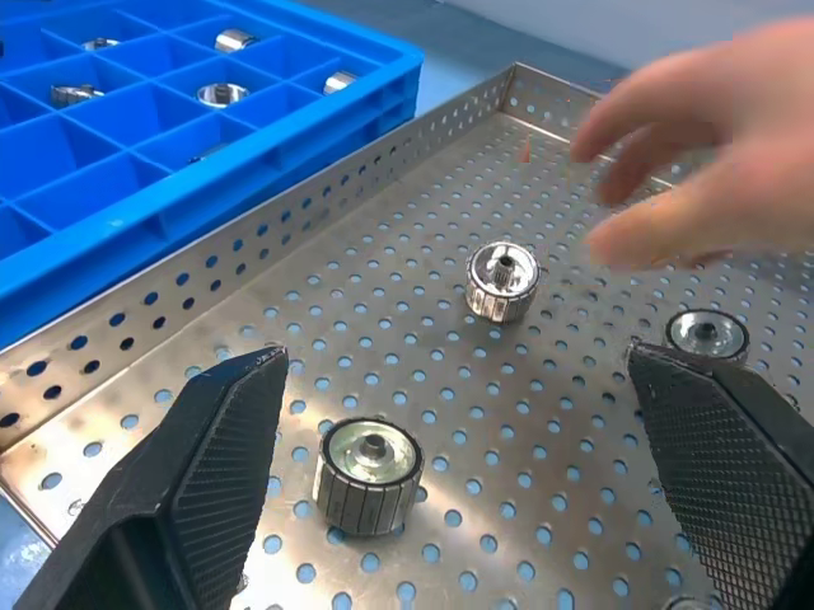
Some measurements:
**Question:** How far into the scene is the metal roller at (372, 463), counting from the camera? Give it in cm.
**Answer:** roughly 18.1 centimeters

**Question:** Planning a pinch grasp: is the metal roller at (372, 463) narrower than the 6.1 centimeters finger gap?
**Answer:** yes

